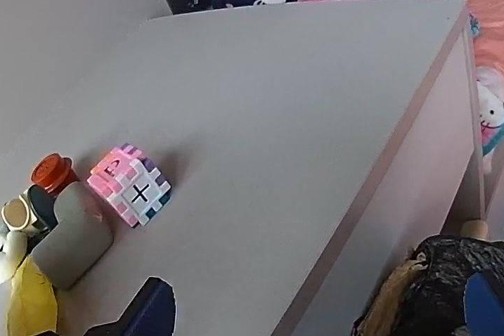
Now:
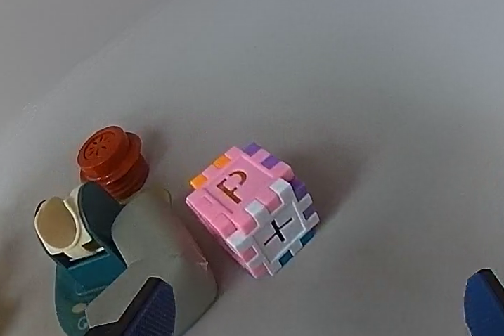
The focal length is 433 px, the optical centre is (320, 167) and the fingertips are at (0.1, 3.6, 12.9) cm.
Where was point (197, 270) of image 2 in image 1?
[95, 220]
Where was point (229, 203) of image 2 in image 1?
[108, 177]
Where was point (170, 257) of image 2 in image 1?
[79, 214]
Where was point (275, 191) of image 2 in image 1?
[131, 166]
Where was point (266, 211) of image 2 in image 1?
[126, 177]
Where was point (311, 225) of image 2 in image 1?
[165, 190]
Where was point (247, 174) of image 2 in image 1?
[120, 161]
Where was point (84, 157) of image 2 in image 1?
[35, 176]
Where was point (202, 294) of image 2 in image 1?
[100, 238]
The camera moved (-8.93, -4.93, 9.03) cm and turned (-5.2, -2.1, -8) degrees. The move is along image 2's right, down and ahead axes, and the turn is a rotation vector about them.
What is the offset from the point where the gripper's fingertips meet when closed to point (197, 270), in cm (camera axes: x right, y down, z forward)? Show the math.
Same point in image 1: (95, 220)
Lens distortion: noticeable, but triangulation still works here
Without the rotation = (95, 220) rotated by (5.2, 2.1, 8) degrees = (113, 150)
Parallax in y = 150 - 270 = -120 px
Pixels from centre = 150 - 167 = -17 px
Depth = (focal length × move down - pixels from centre × move ahead) / parallax = (433 × (-4.93) - (-17) × 9.03) / (-120) = (-2134.69 - (-153.51)) / (-120) = -1981.18 / (-120) = 16.5 cm
Right of the camera ≈ -4.9 cm
Down from the camera ≈ 4.1 cm
Offset = (right, down, depth) - fingertips = (-4.9, 4.1, 16.5) - (0.1, 3.6, 12.9) = (-5.0, 0.5, 3.6) cm
Is that point where the fingertips would close? no
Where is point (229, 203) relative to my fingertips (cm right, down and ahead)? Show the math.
Same point in image 1: (108, 177)
Lens distortion: too large to triangulate
Estimated depth ≈ 16.9 cm
Right of the camera = (x - centre x) × depth / focal length = (229 - 320) × 16.9 / 433 = -3.6 cm
Down from the camera = (y - centre y) × depth / focal length = (203 - 167) × 16.9 / 433 = 1.4 cm
Offset = (right, down, depth) - fingertips = (-3.6, 1.4, 16.9) - (0.1, 3.6, 12.9) = (-3.7, -2.2, 4.0) cm
Is that point where the fingertips would close? no
